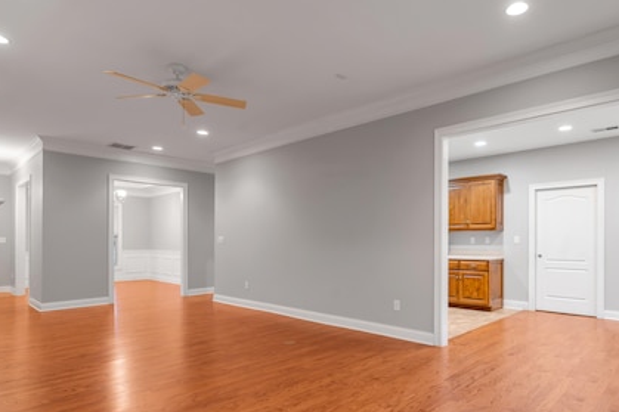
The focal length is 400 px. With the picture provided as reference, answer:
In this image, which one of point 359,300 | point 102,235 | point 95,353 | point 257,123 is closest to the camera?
point 95,353

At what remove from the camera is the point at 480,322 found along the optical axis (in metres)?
5.32

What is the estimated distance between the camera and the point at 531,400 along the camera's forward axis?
2.65 metres

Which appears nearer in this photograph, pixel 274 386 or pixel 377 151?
pixel 274 386

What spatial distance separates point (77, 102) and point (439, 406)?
5342mm

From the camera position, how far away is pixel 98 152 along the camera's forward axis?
7.78m

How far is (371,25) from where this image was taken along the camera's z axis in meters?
3.27

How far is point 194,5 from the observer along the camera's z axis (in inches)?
124

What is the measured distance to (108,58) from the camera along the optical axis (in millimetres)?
4101

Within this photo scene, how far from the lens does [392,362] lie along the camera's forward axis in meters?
3.68

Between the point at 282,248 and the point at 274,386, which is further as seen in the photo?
the point at 282,248

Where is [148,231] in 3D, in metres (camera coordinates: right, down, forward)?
(-4.71, 0.81, 12.75)

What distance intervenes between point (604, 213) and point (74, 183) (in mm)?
8637

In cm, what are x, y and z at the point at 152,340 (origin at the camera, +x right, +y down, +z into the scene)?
(-179, 159, 487)

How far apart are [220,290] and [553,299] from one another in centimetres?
588

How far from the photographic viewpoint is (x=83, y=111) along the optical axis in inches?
229

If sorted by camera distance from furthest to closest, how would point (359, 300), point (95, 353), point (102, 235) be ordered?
point (102, 235), point (359, 300), point (95, 353)

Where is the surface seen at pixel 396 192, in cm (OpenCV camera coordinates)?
(108, -15, 479)

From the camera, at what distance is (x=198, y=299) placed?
27.2 feet

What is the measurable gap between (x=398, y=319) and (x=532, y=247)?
3191 millimetres

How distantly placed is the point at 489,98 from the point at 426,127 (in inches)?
30.7

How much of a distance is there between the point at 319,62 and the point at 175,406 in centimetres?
318

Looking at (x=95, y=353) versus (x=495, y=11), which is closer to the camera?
(x=495, y=11)
